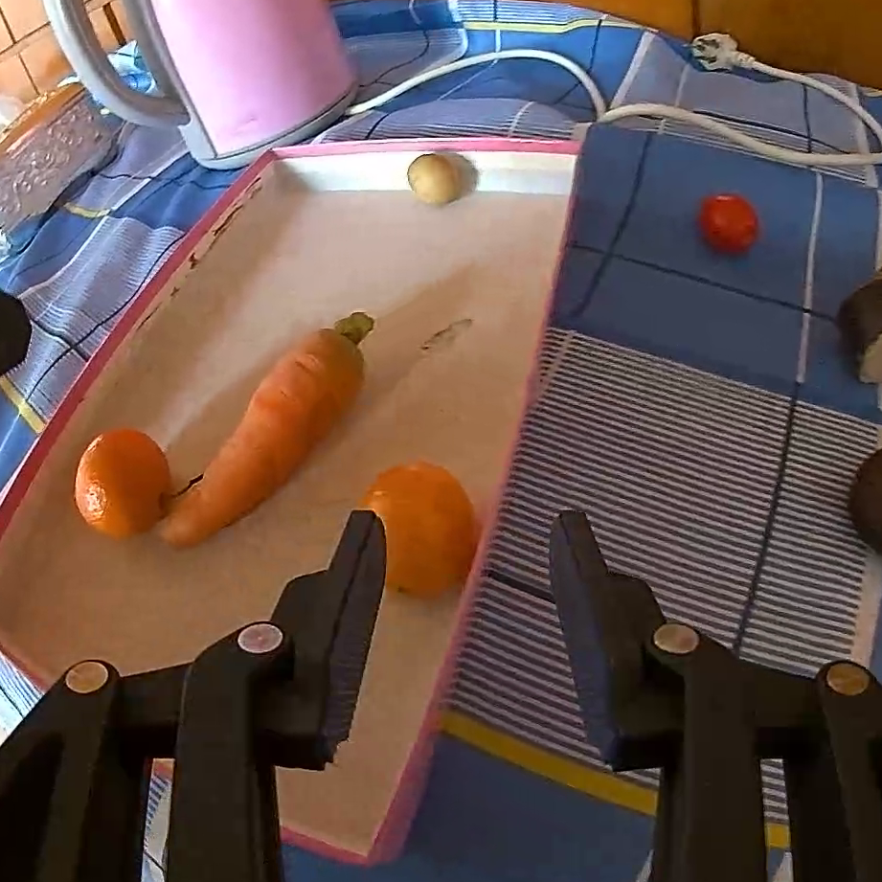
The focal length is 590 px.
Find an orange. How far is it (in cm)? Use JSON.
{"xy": [422, 530], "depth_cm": 15.7}
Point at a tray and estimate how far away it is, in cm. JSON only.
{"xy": [250, 199], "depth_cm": 31.6}
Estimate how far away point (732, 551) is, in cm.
16.7
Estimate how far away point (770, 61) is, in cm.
37.6
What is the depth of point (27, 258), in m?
0.394
